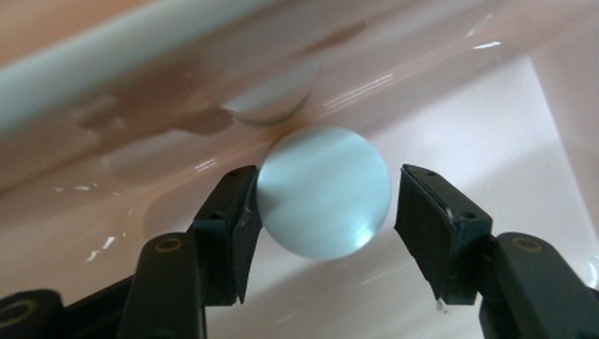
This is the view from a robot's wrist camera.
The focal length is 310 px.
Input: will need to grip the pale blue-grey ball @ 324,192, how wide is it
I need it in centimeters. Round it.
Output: About 4 cm
